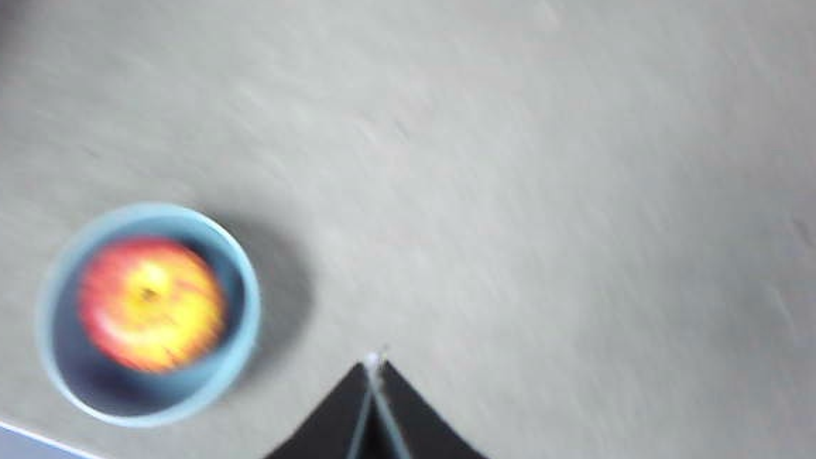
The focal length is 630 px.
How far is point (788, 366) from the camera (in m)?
0.359
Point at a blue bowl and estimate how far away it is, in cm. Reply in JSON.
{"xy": [124, 397], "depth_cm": 35.8}
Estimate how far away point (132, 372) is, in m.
0.379
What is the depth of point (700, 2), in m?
0.436
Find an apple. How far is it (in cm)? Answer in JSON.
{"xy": [153, 302], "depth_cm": 34.4}
